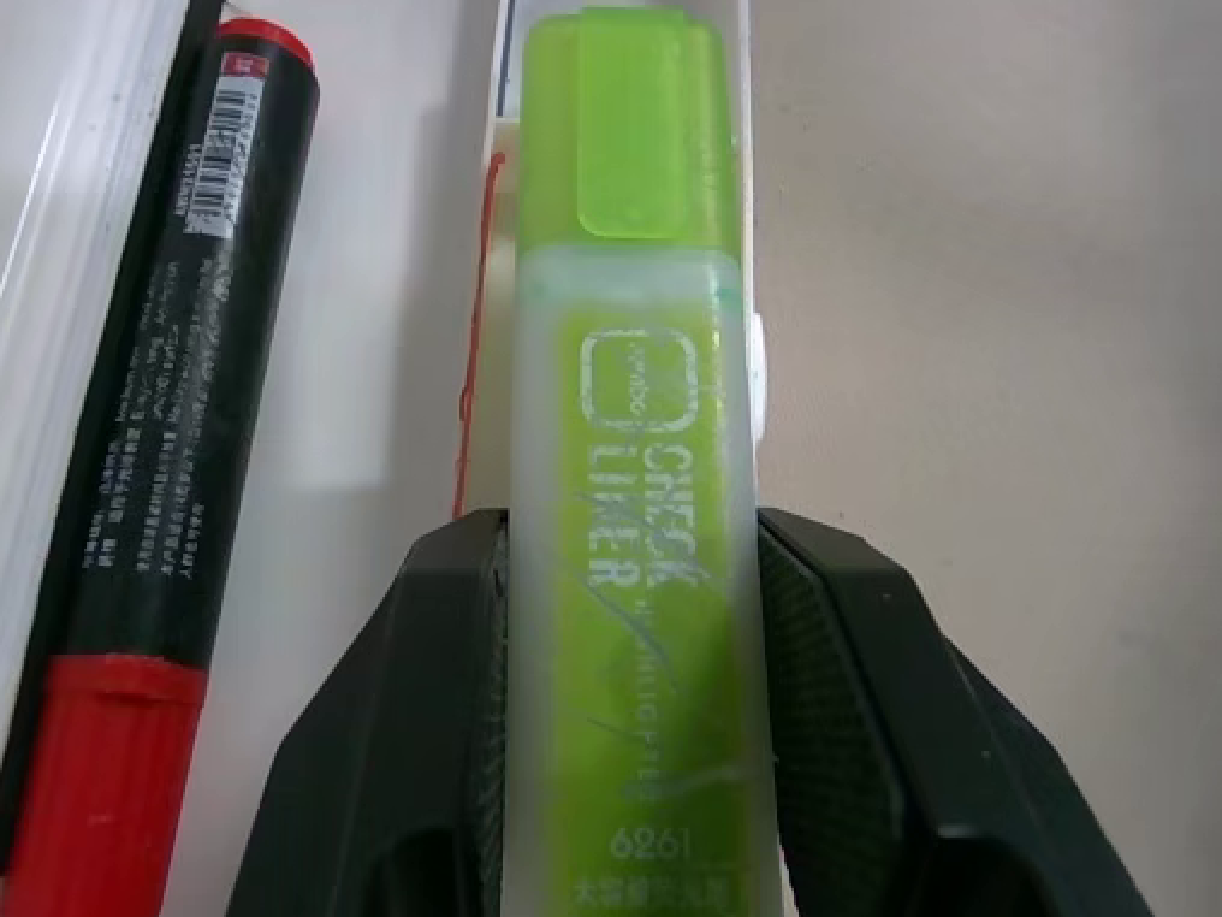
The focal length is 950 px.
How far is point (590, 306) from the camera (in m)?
0.096
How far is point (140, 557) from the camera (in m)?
0.115
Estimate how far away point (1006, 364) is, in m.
0.139
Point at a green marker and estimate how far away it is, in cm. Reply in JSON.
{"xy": [641, 872], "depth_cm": 7.9}
